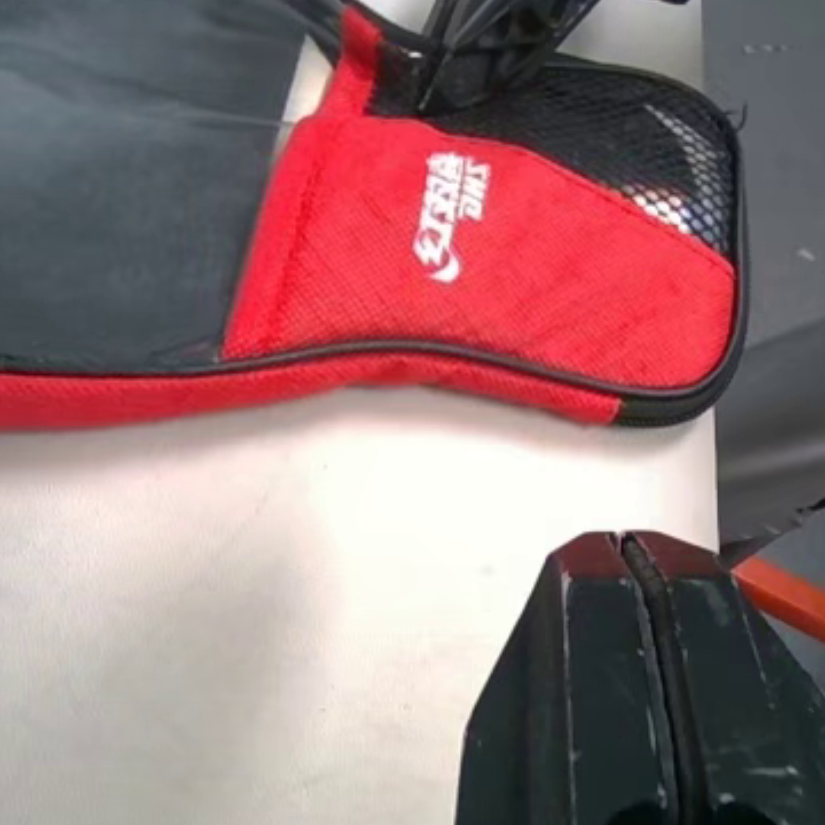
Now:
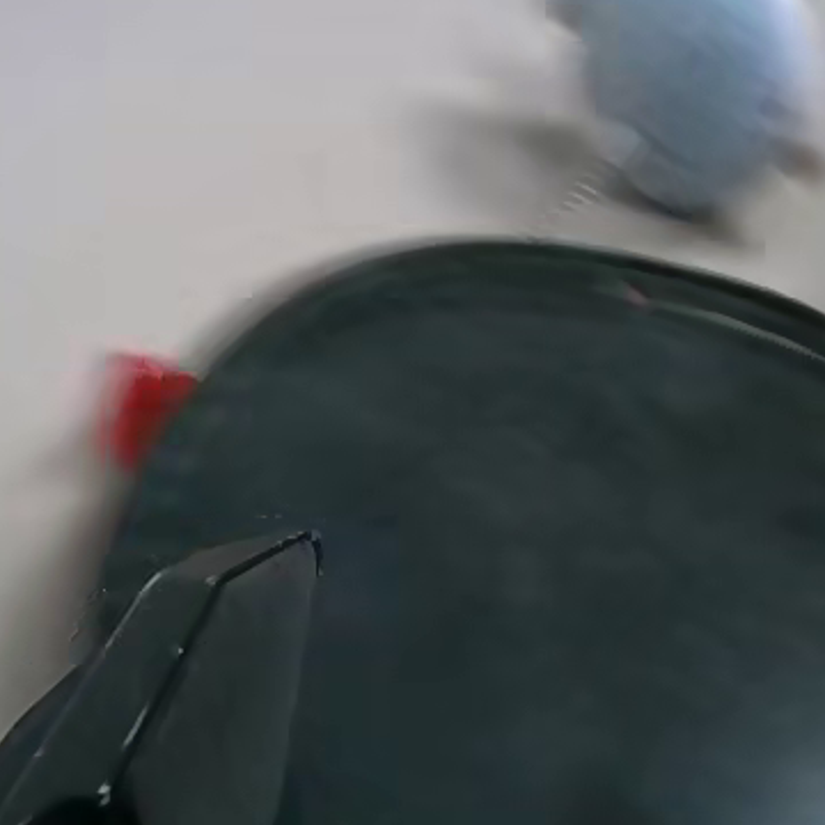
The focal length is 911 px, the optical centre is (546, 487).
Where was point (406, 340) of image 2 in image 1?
out of view
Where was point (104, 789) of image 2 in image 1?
on the gripper
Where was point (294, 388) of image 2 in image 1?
out of view
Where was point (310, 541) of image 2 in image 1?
on the gripper
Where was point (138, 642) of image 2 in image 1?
on the gripper
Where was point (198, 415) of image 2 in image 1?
out of view
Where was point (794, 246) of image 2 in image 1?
out of view
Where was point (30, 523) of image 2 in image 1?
out of view
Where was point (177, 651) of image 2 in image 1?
on the gripper
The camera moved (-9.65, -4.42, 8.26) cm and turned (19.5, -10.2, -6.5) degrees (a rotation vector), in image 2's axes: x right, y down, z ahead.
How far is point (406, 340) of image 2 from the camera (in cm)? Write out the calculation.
Match in image 1: out of view, so can't triangulate
Depth by eye ≈ 20.3 cm
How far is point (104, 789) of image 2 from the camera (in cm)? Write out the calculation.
Match in image 1: it moves with the camera, so can't triangulate
Depth by eye ≈ 5.8 cm
